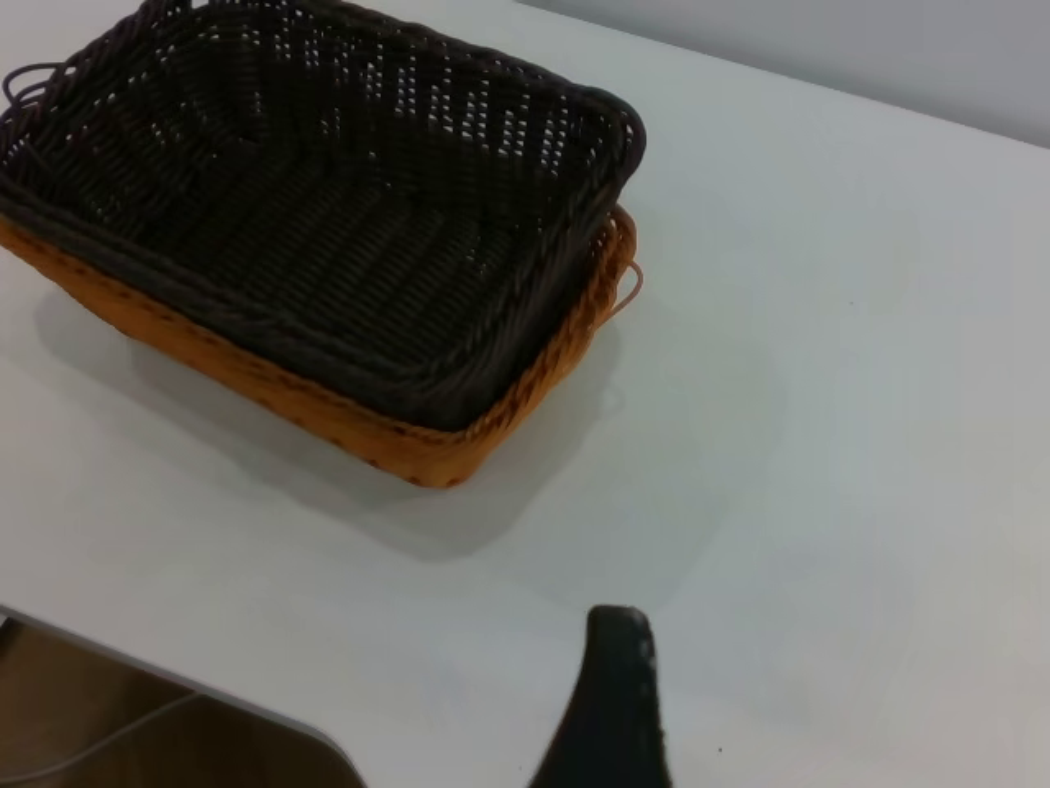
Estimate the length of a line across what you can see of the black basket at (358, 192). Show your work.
Real size ≈ 31.1 cm
Edges: (63, 64), (579, 290)
Size in pixels = √((579 - 63)² + (290 - 64)²) = 563 px
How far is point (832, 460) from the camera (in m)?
0.570
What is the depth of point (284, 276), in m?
0.599
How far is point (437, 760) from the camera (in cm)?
46.5
